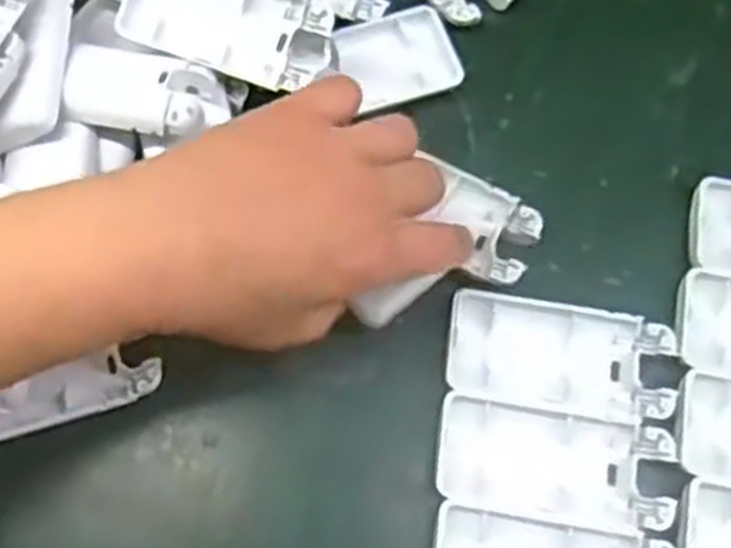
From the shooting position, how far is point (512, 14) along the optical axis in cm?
48.8

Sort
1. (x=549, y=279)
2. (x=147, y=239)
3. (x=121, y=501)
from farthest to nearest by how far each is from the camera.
(x=549, y=279), (x=121, y=501), (x=147, y=239)

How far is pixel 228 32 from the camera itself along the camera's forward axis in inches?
16.88

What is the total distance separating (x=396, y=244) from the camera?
1.179 feet

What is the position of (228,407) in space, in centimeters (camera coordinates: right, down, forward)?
(-6.1, 5.9, 41.4)

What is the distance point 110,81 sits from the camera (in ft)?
1.34

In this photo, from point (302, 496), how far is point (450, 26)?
23.7 centimetres

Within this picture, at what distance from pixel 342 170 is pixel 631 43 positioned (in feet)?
0.70

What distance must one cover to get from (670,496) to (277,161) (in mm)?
217

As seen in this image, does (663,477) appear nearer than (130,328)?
No

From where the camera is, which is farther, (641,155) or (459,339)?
(641,155)

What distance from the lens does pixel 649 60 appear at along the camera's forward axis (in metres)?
0.49

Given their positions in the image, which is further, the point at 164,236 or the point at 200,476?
the point at 200,476

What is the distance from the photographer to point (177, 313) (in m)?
0.33

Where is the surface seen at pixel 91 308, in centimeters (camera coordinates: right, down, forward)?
(-9.1, 1.2, 30.4)

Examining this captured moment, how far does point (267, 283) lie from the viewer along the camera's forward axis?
0.34 meters

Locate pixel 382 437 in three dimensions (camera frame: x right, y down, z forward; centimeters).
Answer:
(0.6, 7.0, 41.4)

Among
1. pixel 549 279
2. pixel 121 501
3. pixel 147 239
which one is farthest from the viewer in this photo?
pixel 549 279

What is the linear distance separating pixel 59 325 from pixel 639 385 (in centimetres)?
25.8

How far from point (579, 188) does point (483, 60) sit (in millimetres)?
79

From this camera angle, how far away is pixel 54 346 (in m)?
0.30

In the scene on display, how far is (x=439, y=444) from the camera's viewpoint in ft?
1.35

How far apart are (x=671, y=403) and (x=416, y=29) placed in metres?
0.21
